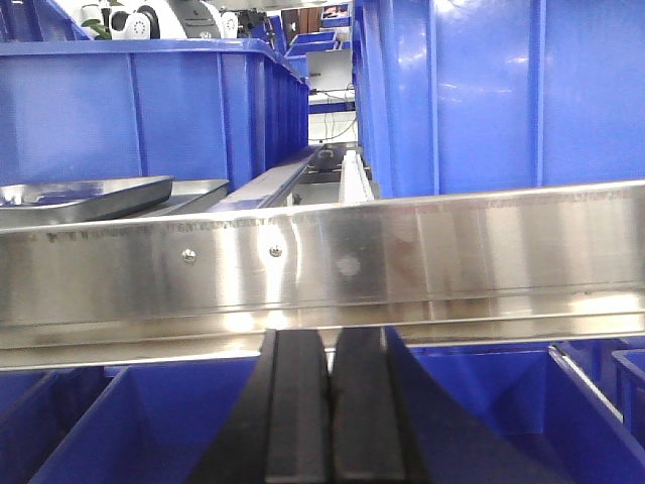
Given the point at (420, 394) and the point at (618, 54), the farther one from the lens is the point at (618, 54).
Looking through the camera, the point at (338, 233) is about 0.30 m away.
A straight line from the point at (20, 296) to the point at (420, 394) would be 0.31 m long.
